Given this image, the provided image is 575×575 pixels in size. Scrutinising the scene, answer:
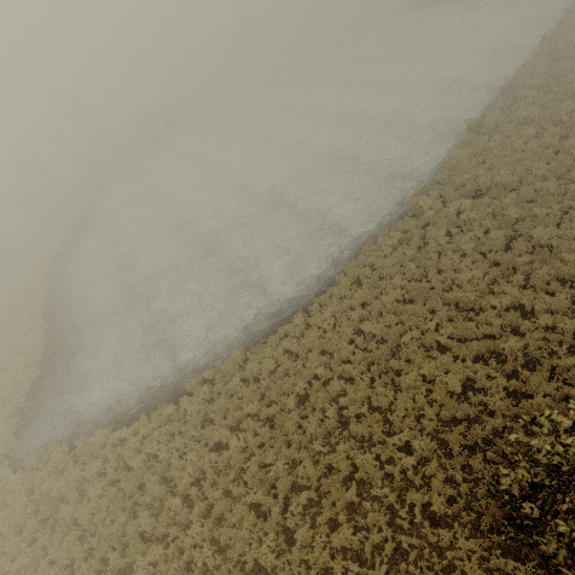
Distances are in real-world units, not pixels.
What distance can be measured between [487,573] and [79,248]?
3237 centimetres

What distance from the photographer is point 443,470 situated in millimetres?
10285

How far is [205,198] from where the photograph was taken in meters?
29.3

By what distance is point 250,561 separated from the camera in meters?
10.1

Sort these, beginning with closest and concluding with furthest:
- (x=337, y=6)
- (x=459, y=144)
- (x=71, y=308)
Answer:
1. (x=459, y=144)
2. (x=71, y=308)
3. (x=337, y=6)

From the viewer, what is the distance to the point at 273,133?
1365 inches

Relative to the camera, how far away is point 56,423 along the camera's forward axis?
55.9 feet

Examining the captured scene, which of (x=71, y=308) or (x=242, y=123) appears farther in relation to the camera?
(x=242, y=123)

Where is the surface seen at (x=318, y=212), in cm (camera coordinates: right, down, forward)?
(172, -436, 2210)

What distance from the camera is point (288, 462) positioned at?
11941 mm

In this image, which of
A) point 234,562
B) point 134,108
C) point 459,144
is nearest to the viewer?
point 234,562

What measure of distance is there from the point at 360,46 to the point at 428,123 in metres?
25.9

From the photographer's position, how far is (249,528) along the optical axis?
10.6 meters

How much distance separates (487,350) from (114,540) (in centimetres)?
1281

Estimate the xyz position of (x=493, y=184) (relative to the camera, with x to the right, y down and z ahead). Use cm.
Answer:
(893, -454, 1721)

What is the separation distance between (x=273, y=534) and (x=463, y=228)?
12.9 meters

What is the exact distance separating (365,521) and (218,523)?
14.1 ft

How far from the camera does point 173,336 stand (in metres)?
18.6

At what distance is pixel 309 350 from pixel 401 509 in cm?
605

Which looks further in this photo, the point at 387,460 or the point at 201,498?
the point at 201,498

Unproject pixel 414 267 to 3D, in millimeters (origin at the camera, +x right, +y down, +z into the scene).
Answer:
(4889, -807, 15172)

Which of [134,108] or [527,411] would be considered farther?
[134,108]

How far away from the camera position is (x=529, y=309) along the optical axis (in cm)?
1262
